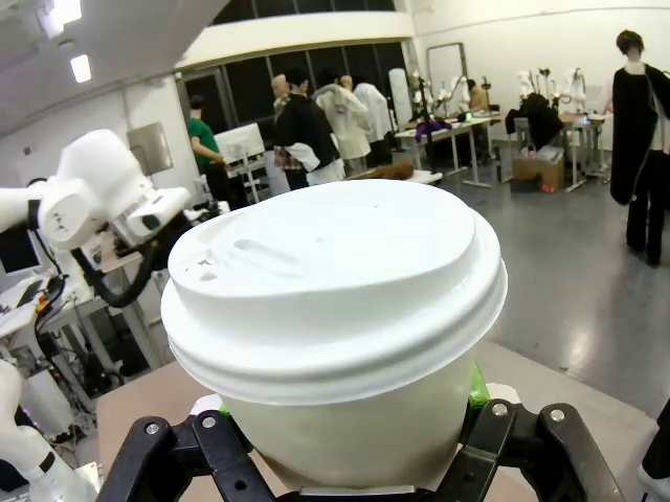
Depth estimate for the spot at pixel 596,424, please. Close to 1.26 metres.
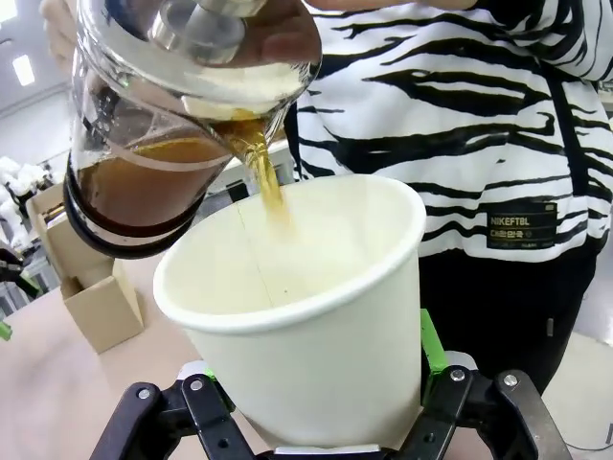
Depth estimate for the spot at pixel 91,320, please. Close to 0.39 metres.
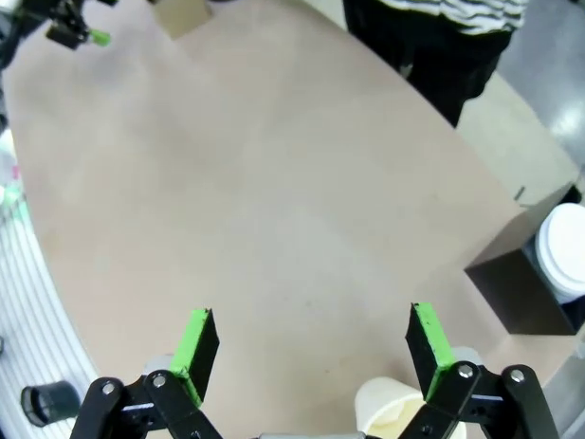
Depth estimate for the white round lid at 572,251, please. Close to 0.24 metres.
